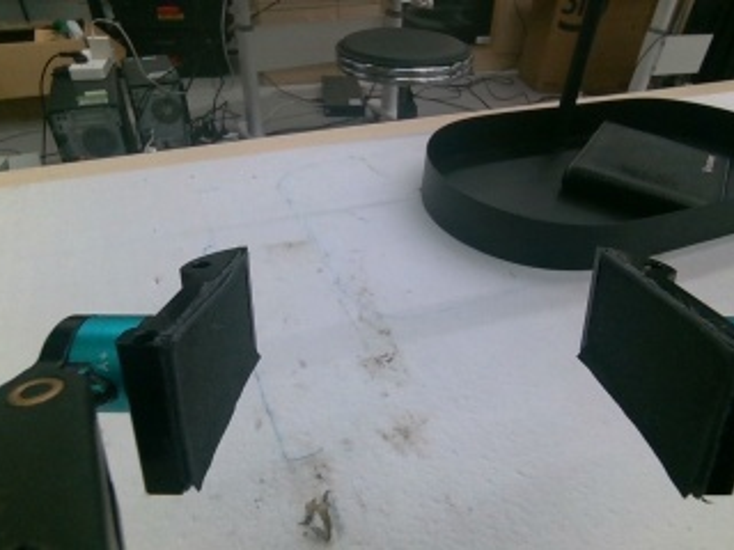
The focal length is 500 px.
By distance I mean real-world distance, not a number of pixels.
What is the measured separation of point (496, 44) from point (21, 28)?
89.23 inches

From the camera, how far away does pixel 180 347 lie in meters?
0.073

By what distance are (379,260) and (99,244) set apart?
16.1 centimetres

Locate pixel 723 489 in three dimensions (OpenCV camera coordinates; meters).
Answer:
(0.054, 0.033, 0.074)

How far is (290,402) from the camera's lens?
0.201m

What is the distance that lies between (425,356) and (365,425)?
4.5 centimetres

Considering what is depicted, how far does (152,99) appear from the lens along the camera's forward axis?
4.820 feet

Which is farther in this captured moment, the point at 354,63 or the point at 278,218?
the point at 354,63

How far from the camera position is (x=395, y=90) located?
47.53 inches

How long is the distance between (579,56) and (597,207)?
121mm

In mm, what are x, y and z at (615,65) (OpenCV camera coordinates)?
(1186, -1001, 2338)

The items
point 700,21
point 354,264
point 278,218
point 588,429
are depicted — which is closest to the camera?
point 588,429

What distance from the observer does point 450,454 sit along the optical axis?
18.3 centimetres

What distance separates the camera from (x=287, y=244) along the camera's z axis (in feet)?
0.956

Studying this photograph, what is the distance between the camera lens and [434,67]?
1077mm

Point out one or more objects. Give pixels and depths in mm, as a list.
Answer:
- flat black box (652, 166): 350 mm

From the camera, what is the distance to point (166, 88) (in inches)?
58.10

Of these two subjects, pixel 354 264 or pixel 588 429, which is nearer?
pixel 588 429
